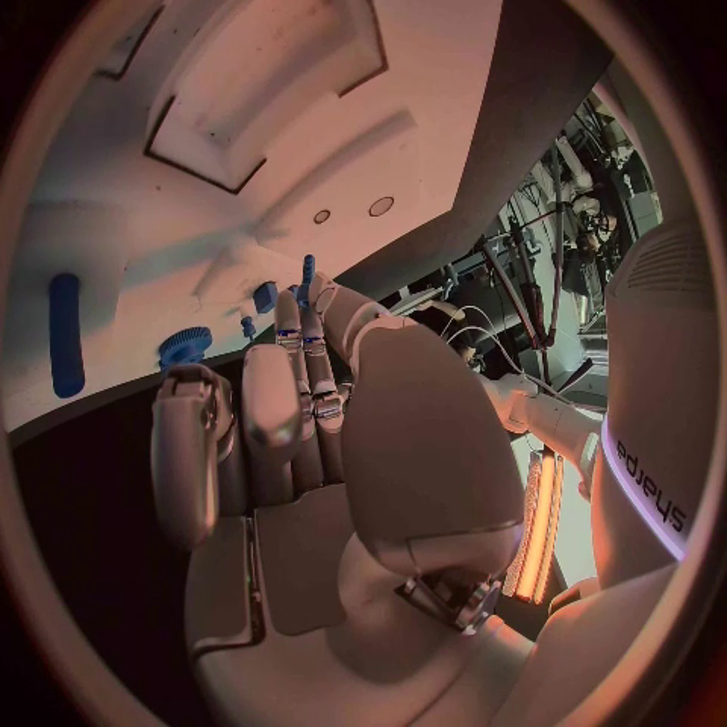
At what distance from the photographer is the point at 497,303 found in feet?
4.490

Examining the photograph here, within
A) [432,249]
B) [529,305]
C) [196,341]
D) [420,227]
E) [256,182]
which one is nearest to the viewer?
[256,182]

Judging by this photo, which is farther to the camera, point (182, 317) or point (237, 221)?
point (182, 317)

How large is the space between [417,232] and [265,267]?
20.9cm

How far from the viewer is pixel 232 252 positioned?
4.39 inches

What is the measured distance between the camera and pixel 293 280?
0.195m

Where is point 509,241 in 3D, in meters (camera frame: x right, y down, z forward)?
(0.587, -0.377, 0.608)

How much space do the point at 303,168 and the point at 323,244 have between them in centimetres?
7.6

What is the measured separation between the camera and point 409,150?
0.315 feet

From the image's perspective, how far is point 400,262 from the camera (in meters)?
0.365

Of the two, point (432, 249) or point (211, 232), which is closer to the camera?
point (211, 232)

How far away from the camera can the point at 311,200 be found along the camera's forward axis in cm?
10.4

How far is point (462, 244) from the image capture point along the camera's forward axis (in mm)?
424

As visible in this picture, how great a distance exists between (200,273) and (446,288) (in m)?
1.532

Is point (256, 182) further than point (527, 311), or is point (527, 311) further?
point (527, 311)

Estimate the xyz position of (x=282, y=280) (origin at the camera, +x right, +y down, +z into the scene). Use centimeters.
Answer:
(-7.4, -6.3, 18.2)

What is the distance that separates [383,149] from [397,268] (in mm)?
325

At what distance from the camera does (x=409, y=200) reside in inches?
6.18

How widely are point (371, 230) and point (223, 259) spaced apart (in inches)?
5.25

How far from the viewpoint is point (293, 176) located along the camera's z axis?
87 mm

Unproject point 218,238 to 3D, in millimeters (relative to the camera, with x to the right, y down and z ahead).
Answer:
(-84, -60, 96)

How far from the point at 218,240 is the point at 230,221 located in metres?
0.014

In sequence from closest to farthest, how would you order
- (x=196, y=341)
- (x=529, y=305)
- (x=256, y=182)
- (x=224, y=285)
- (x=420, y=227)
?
1. (x=256, y=182)
2. (x=224, y=285)
3. (x=196, y=341)
4. (x=420, y=227)
5. (x=529, y=305)
